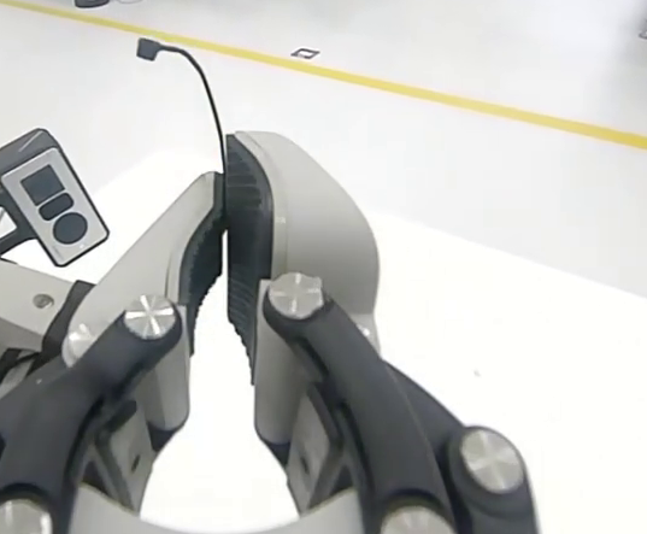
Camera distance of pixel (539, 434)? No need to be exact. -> About 0.52 m
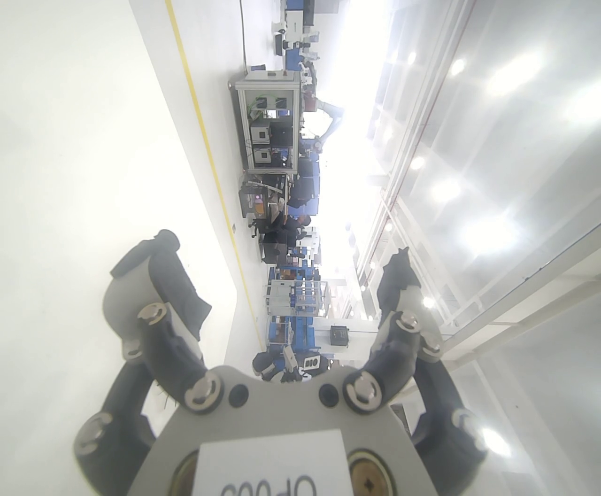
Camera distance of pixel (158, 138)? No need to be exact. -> About 0.40 m
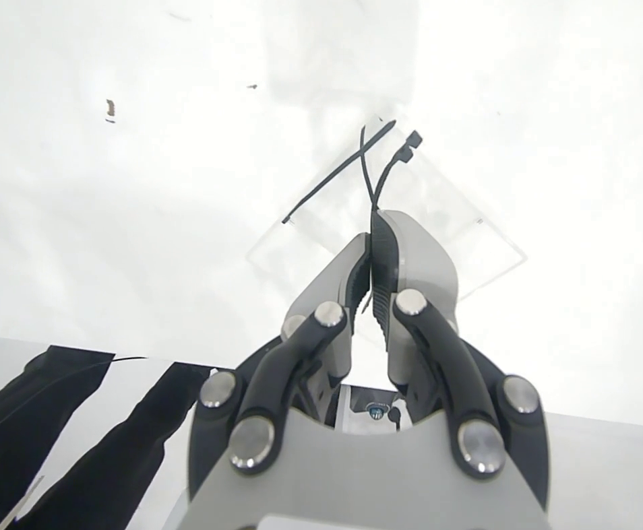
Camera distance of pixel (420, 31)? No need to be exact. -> About 0.11 m
